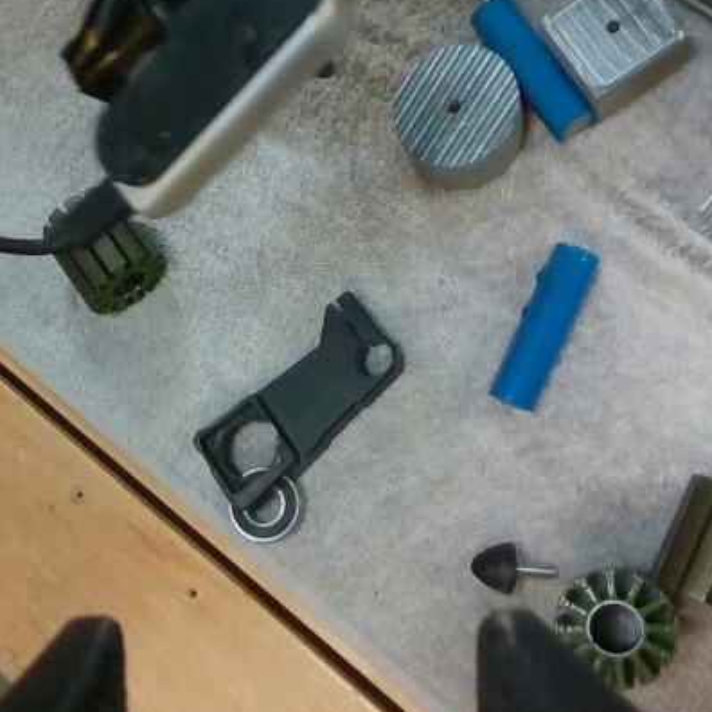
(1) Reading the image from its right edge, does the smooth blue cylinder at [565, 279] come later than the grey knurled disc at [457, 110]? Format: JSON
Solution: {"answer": "no"}
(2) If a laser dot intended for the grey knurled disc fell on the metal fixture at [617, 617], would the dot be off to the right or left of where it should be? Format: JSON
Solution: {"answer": "right"}
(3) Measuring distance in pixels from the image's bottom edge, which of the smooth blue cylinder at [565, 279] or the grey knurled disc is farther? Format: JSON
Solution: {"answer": "the grey knurled disc"}
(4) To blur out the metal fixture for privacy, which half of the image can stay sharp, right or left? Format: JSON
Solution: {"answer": "left"}
